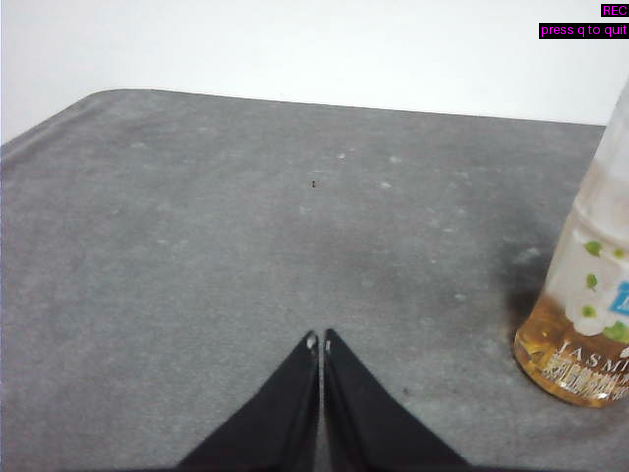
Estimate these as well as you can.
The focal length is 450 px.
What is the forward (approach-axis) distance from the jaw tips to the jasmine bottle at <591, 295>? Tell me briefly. Approx. 79 millimetres.
